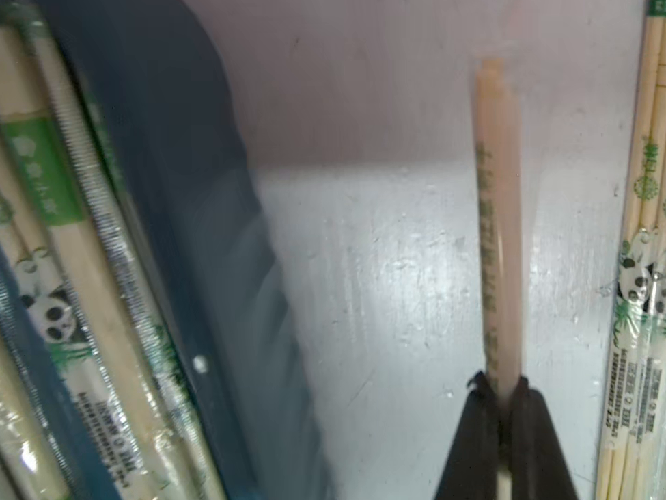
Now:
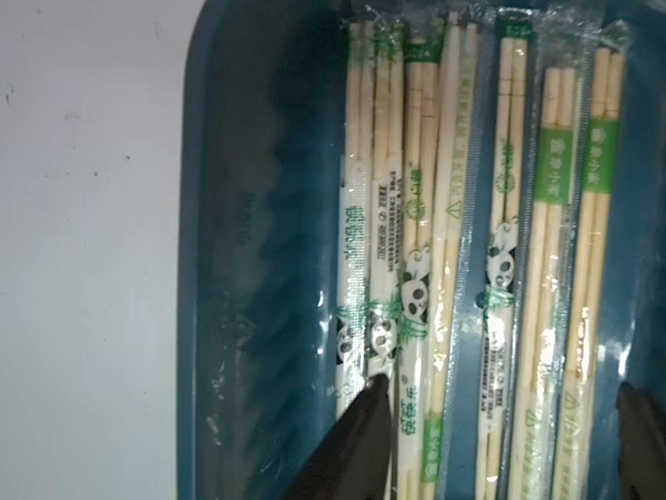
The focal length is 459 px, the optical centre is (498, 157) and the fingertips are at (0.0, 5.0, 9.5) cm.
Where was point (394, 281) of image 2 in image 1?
out of view
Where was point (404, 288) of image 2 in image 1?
out of view
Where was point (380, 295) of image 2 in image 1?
out of view
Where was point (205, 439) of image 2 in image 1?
out of view
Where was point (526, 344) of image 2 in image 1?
[129, 395]
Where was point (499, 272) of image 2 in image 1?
[49, 323]
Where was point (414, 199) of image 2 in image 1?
out of view
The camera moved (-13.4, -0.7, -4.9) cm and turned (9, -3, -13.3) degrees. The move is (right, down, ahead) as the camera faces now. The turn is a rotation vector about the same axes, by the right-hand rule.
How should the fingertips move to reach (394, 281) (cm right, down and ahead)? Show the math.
Match in image 1: out of view, so can't triangulate
Depth ≈ 18.0 cm
Right of the camera ≈ -4.1 cm
Down from the camera ≈ 4.6 cm
Offset = (right, down, depth) - fingertips = (-4.1, 4.6, 18.0) - (0.0, 5.0, 9.5) = (-4.1, -0.4, 8.5) cm
Would the fingertips close on that exact spot? no
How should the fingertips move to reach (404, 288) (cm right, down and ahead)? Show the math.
Match in image 1: out of view, so can't triangulate
Depth ≈ 18.0 cm
Right of the camera ≈ -3.7 cm
Down from the camera ≈ 4.8 cm
Offset = (right, down, depth) - fingertips = (-3.7, 4.8, 18.0) - (0.0, 5.0, 9.5) = (-3.7, -0.2, 8.5) cm
Would the fingertips close on that exact spot? no
